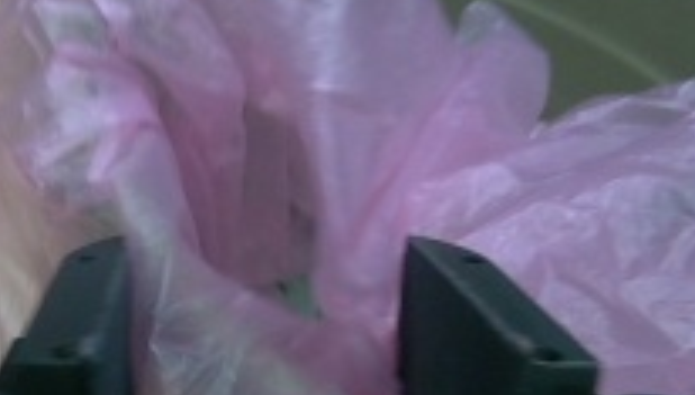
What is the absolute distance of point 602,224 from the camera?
133 millimetres

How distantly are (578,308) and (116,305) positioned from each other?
0.076m

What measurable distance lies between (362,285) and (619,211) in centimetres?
4.6

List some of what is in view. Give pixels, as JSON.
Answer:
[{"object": "bag", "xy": [251, 261]}]

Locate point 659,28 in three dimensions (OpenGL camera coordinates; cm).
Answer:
(9.6, 5.3, -25.9)

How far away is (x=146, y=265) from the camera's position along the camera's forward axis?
0.093 metres

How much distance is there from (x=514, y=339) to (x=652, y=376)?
0.049m

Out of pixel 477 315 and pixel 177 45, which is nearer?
pixel 477 315

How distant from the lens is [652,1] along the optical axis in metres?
0.256

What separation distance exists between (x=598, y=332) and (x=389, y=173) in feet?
0.143

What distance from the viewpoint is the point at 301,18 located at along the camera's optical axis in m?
0.136

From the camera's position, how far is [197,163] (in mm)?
138

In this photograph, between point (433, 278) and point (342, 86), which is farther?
point (342, 86)

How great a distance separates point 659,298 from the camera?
0.125m

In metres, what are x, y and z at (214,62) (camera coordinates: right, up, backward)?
(-0.025, 0.025, -0.136)

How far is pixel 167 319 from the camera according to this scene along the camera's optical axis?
0.091 meters

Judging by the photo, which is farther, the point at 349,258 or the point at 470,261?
the point at 349,258

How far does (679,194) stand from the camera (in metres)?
0.139
